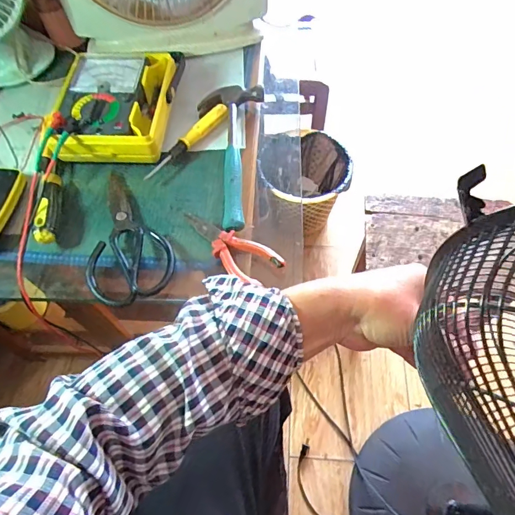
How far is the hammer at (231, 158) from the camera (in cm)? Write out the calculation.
Edges: (243, 88), (222, 227)
Physical span parallel to the image plane ≈ 18.1 cm
Span in pixels = sqrt((243 - 222)^2 + (227 - 88)^2) = 141 px
Focal length ≈ 410 px
Depth = focal length * physical span / span in pixels = 410 * 18.1 / 141 = 52.6 cm
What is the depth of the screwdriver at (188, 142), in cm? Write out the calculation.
Edges: (145, 180), (226, 106)
Physical span parallel to the image plane ≈ 14.4 cm
Span in pixels = sqrt((226 - 145)^2 + (180 - 106)^2) = 110 px
Depth = focal length * physical span / span in pixels = 410 * 14.4 / 110 = 53.7 cm
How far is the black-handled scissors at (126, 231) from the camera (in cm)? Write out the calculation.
Edges: (125, 183), (97, 300)
Physical span parallel to the image plane ≈ 14.2 cm
Span in pixels = sqrt((125 - 97)^2 + (300 - 183)^2) = 120 px
Depth = focal length * physical span / span in pixels = 410 * 14.2 / 120 = 48.5 cm
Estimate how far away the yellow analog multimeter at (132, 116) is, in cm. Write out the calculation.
Edges: (55, 106), (170, 106)
Physical span parallel to the image plane ≈ 14.5 cm
Span in pixels = 170 - 55 = 115 px
Depth = focal length * physical span / span in pixels = 410 * 14.5 / 115 = 51.7 cm
